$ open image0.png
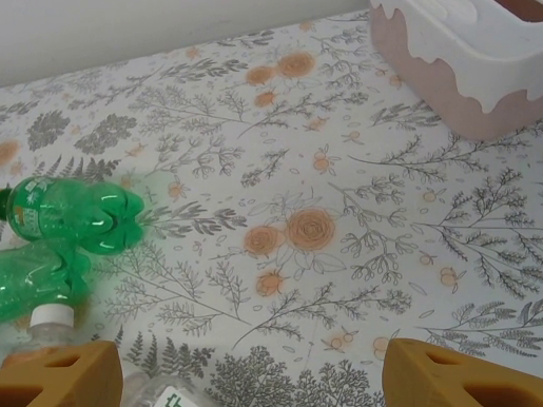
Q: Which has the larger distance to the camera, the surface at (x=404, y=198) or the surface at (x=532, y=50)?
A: The surface at (x=404, y=198).
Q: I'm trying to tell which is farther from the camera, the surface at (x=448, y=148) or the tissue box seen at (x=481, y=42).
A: The surface at (x=448, y=148).
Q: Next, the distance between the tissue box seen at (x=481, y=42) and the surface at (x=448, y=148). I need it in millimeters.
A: 89 mm.
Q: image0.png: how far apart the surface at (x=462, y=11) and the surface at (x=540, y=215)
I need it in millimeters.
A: 159 mm.
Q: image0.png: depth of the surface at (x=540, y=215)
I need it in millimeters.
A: 307 mm.
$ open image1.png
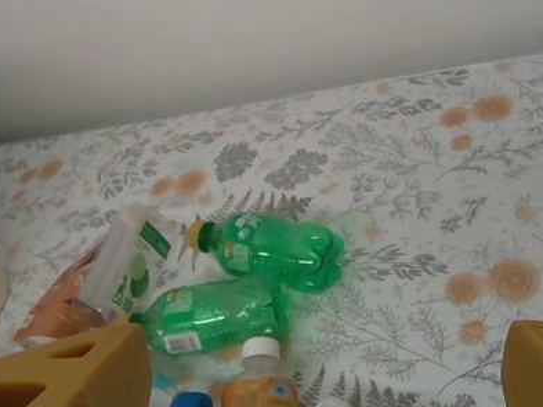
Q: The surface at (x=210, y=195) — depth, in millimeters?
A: 643 mm.
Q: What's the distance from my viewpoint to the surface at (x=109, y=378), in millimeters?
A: 84 mm.
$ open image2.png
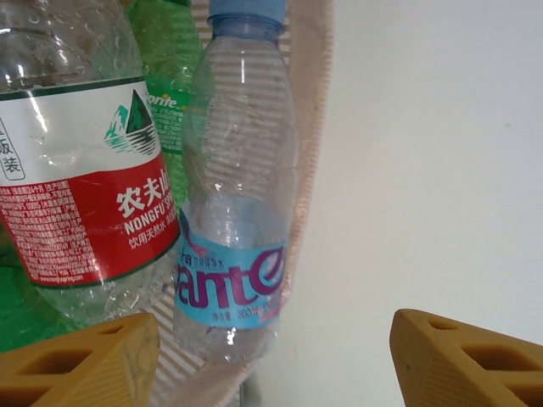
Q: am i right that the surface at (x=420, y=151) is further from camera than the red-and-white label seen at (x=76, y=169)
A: Yes.
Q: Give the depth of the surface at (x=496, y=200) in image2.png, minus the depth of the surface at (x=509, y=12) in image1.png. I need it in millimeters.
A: -180 mm.
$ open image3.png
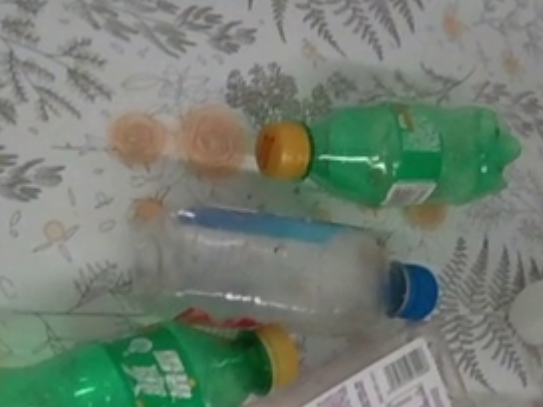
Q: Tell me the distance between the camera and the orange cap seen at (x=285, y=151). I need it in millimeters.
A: 397 mm.
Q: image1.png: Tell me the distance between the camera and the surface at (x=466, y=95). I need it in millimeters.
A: 574 mm.
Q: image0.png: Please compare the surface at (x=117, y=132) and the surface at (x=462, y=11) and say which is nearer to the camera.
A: The surface at (x=462, y=11).
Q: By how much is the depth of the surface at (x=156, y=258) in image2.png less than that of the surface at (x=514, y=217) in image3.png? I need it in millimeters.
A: 407 mm.
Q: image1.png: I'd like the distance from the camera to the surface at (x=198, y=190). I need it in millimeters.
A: 657 mm.
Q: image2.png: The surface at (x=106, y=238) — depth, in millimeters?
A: 110 mm.
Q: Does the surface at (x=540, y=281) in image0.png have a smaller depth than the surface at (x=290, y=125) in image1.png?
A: Yes.
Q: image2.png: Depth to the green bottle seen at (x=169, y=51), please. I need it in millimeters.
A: 154 mm.
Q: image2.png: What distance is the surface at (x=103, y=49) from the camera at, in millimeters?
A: 105 mm.
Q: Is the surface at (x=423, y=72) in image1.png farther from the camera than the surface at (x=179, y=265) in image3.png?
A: Yes.
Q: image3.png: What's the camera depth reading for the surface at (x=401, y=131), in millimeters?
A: 413 mm.
